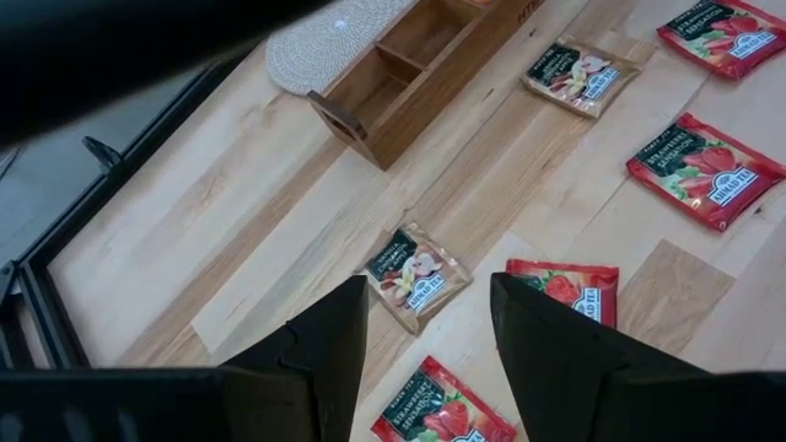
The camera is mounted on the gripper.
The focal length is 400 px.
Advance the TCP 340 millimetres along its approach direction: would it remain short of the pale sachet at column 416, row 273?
No.

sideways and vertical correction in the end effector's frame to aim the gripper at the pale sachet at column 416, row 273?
Right: 6 millimetres / down: 88 millimetres.

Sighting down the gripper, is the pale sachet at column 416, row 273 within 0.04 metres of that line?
No.

